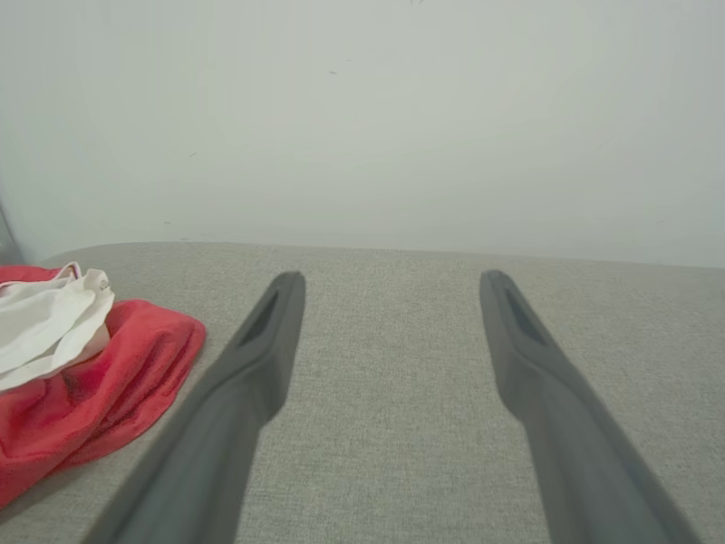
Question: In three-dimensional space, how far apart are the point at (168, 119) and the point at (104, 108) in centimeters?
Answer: 9.3

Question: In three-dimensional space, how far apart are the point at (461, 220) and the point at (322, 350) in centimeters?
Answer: 40.1

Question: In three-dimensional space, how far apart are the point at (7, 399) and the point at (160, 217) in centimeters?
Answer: 53.4

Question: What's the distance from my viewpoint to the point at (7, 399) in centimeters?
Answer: 23.6

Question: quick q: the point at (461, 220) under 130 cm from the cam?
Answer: yes

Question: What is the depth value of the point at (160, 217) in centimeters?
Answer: 72.8

